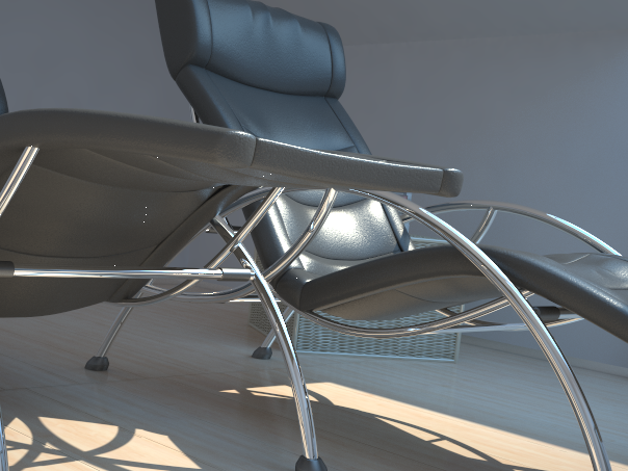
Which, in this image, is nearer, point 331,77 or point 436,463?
point 436,463

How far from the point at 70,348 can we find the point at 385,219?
1214 millimetres

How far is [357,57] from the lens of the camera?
5.14 m

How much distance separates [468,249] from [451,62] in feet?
9.42

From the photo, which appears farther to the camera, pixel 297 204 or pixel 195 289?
pixel 195 289

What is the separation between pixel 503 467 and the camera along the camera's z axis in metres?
2.32

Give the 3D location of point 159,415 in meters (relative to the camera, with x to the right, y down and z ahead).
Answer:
(-0.41, 0.48, 2.43)

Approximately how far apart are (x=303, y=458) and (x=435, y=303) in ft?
2.17

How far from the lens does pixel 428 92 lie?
190 inches

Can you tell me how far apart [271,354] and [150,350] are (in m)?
0.46

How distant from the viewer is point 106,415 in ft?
7.73

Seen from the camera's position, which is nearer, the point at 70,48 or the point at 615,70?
the point at 615,70

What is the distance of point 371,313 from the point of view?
2535 millimetres

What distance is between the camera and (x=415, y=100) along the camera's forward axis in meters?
4.87

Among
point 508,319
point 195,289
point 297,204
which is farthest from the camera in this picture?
point 195,289

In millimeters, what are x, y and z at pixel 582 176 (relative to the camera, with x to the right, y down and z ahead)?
(1206, -265, 4246)

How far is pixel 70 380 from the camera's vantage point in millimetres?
2727

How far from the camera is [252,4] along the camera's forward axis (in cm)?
299

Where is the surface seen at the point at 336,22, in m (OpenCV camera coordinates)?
(0.12, -1.15, 5.02)

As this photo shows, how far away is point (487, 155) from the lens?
180 inches

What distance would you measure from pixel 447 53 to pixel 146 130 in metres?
3.60

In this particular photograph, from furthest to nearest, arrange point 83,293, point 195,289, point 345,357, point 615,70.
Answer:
point 195,289 → point 615,70 → point 345,357 → point 83,293

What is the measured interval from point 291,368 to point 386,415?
0.77m
